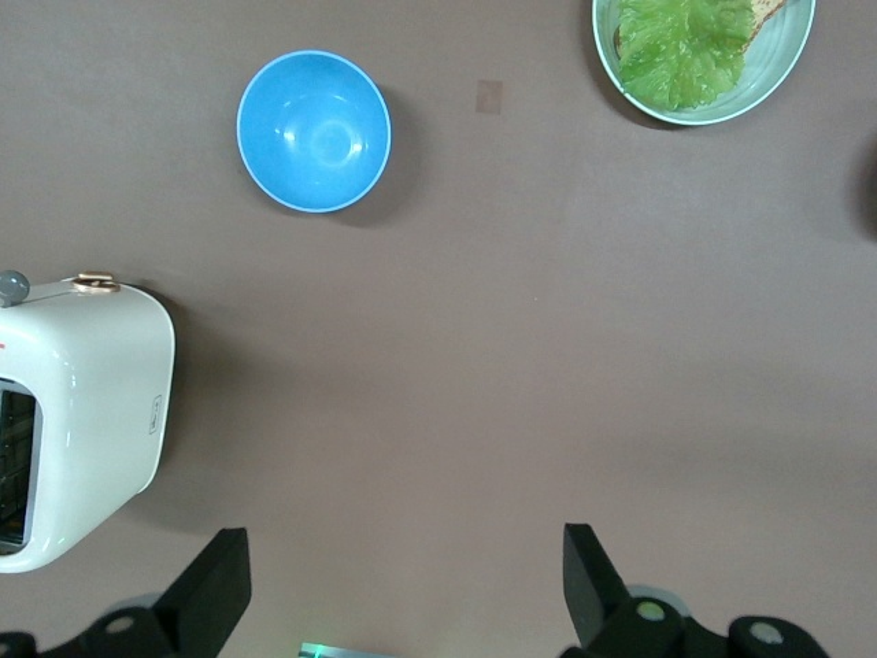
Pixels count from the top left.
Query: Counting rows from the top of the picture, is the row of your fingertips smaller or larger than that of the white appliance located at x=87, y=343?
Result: Larger
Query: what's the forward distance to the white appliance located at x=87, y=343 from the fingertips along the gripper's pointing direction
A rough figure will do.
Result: 10 in
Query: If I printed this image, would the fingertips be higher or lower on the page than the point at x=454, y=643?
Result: Higher
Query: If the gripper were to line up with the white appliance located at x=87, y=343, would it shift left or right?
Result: Left
